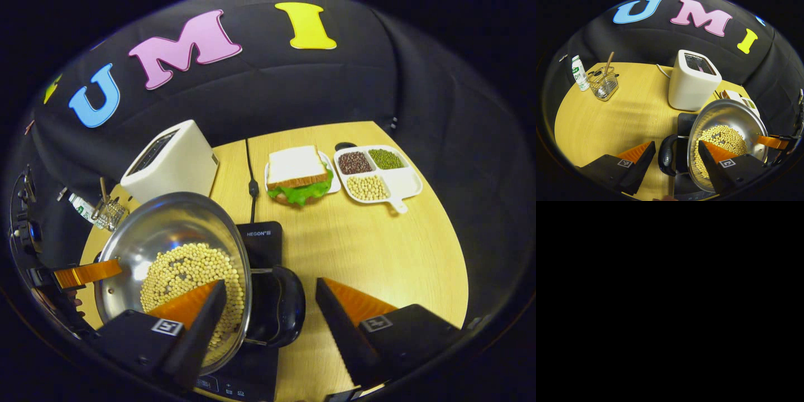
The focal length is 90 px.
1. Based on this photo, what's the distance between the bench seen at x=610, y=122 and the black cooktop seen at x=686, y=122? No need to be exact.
about 24 cm
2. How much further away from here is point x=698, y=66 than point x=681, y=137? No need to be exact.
about 5 cm
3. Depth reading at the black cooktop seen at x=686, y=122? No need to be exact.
about 22 cm
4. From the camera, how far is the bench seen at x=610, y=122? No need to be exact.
about 24 cm
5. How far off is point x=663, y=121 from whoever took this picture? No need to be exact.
about 28 cm
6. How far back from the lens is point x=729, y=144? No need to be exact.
about 20 cm
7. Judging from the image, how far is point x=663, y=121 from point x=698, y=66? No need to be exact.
about 22 cm
